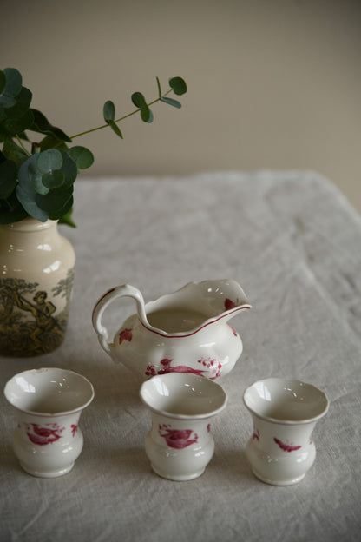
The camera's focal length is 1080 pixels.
what is distance of the ceramic pot with flared rim at (48, 419) to the camera
Round it. Looks like 67 centimetres.
From this vantage point, how far off is the decorative cup base at (278, 481)? Round it. 69 centimetres.
Please report the distance between the lens and the jug handle. Round it. About 76 centimetres.
